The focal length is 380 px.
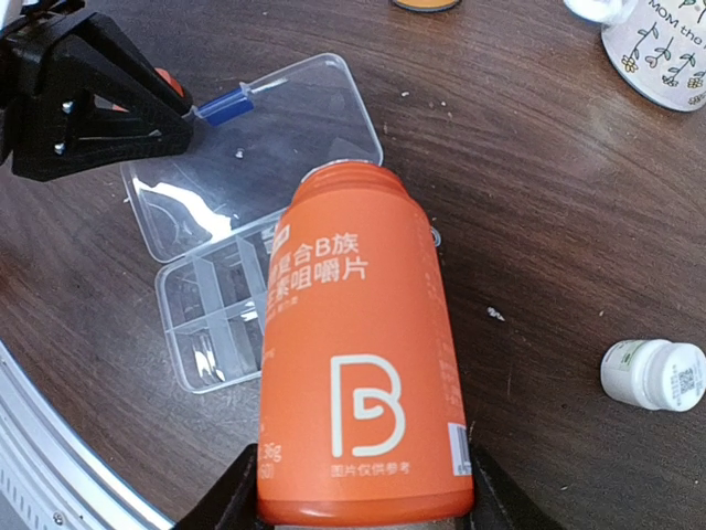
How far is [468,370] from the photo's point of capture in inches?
6.17

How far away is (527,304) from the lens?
0.158 m

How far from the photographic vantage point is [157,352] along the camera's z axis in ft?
0.593

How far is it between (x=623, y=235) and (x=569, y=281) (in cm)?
4.1

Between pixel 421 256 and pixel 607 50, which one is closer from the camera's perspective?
pixel 421 256

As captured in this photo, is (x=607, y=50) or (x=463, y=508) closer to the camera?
(x=463, y=508)

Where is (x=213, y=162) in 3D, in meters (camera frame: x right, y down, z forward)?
(-0.076, -0.052, 0.181)

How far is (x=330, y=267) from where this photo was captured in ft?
0.287

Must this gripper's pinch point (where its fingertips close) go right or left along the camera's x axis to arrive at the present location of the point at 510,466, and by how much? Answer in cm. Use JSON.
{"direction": "right", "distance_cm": 6.8}

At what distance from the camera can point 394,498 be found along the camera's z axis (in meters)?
0.059

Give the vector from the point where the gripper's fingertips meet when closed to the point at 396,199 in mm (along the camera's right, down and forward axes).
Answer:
(9, -72, 12)

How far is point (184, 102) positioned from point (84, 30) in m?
0.066

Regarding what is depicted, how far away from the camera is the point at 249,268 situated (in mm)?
172

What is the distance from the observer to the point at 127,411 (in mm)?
176

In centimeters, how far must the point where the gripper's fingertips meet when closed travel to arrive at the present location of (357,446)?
3.5

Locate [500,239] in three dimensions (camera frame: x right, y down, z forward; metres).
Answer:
(0.066, -0.011, 0.166)

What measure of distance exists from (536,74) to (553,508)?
0.758 ft

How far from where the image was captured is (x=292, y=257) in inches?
3.71

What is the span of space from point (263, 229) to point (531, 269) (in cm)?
12.7

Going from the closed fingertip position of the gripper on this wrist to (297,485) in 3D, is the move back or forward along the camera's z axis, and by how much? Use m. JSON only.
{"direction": "back", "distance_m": 0.030}

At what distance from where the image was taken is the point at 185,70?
0.222 meters

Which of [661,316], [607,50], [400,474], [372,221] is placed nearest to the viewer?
[400,474]

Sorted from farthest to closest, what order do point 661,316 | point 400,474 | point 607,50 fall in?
point 607,50, point 661,316, point 400,474

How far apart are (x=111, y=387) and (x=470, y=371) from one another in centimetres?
19.9

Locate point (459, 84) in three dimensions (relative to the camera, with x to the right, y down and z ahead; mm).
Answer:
(56, -98, 187)

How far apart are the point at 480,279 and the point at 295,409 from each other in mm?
117

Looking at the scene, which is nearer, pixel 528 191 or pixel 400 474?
pixel 400 474
